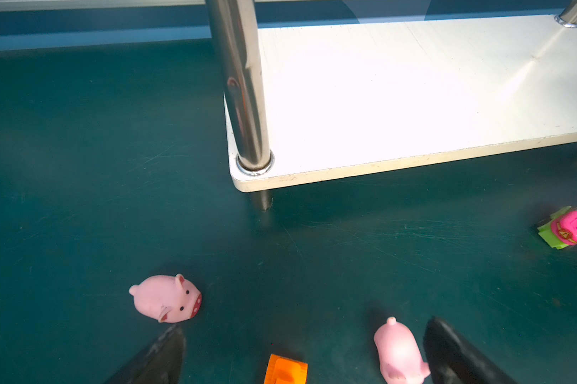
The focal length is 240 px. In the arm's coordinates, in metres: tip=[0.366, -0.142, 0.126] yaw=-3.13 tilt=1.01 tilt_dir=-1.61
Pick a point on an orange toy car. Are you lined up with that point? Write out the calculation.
Orange toy car: pixel (285, 369)
Where the gripper would land, going straight down: (289, 343)
Offset right in the picture ≈ -0.003 m
Offset up in the picture ≈ -0.016 m
Picture right, in the arm's axes = (cos(yaw), sin(yaw)) = (cos(-3.13), sin(-3.13)) = (-1.000, -0.012)
Picture up, in the arm's axes = (-sin(yaw), cos(yaw)) = (0.012, -1.000)
Move = offset right · picture right + offset up · picture up = -0.003 · (-1.000, -0.012) + (-0.016) · (0.012, -1.000) = (0.003, 0.016) m
New position = tip + move = (0.366, -0.142) + (0.003, 0.016) = (0.369, -0.126) m
Distance to move = √(0.003² + 0.016²) = 0.016 m
Lined up (within 0.02 m)? 0.016 < 0.02, so yes
